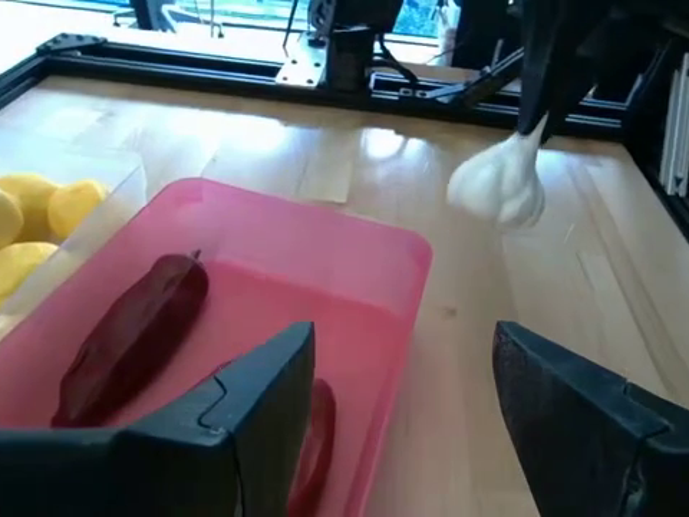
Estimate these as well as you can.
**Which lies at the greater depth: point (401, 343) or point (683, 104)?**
Point (683, 104)

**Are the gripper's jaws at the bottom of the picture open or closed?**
Open

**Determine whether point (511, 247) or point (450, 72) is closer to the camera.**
Point (511, 247)

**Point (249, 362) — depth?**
8.1 centimetres

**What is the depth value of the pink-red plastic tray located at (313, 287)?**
34.7 centimetres

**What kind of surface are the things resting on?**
A light wooden tabletop

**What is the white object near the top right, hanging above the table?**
A garlic bulb, possibly a toy

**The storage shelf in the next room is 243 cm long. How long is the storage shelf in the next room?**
The storage shelf in the next room is 243 cm long.

